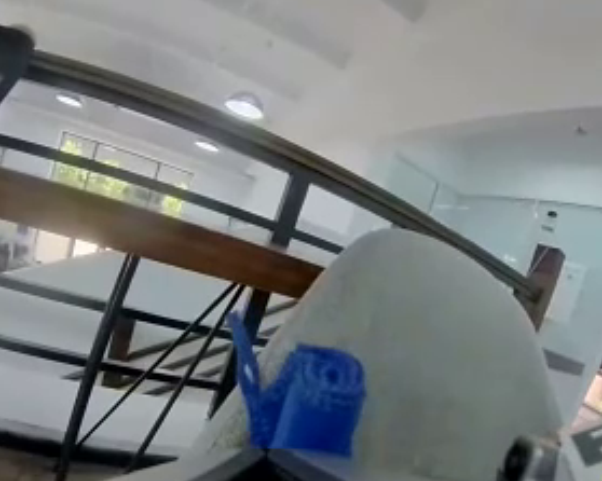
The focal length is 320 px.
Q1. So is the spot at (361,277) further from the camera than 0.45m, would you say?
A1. no

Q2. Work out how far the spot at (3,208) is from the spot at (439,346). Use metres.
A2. 0.311m

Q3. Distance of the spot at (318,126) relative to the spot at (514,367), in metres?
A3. 4.868m

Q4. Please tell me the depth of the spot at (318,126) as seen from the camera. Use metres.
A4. 4.796m

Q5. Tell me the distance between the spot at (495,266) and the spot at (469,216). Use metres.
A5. 3.324m

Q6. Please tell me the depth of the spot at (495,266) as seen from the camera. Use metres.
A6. 1.354m

